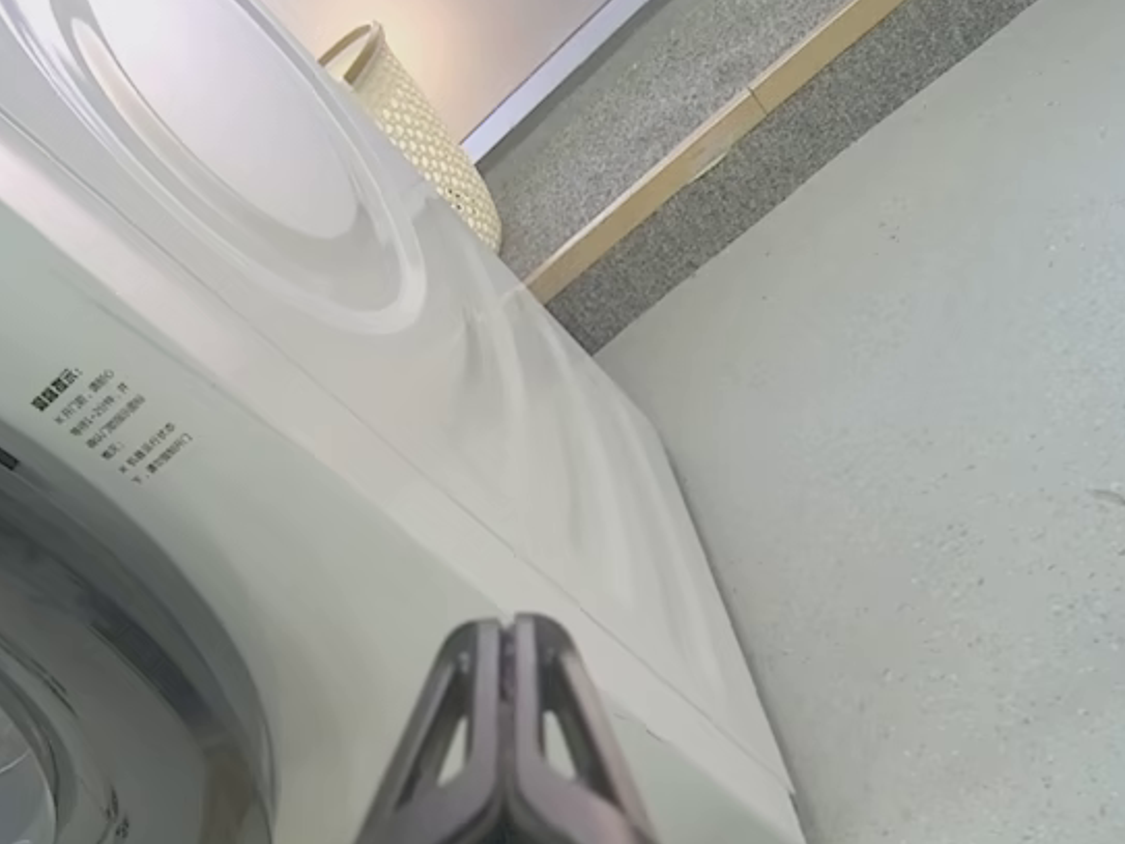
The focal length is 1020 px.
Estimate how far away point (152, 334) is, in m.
0.352
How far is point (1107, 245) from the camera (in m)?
0.754
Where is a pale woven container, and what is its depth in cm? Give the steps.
Pixel: (390, 79)
Edges: (343, 35), (499, 213)
Apparent span = √((499 − 343)² + (213 − 35)²) = 237 px
True span ≈ 24.2 cm
Distance from the camera = focal length × true span ÷ apparent span = 1020 × 24.2 ÷ 237 = 104.2 cm
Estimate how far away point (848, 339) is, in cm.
89.3
